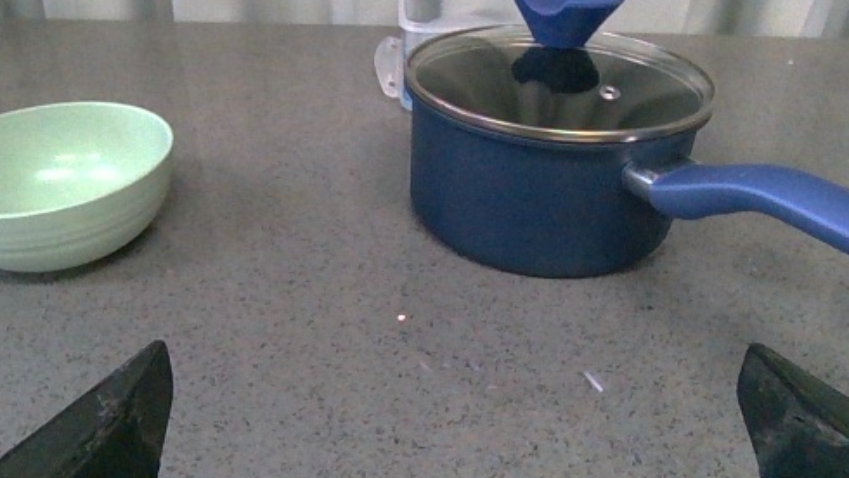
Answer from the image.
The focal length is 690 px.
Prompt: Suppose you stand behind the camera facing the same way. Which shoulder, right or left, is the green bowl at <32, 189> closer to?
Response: Left.

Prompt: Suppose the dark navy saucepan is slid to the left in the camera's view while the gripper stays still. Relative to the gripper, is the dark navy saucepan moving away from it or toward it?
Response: Toward it.

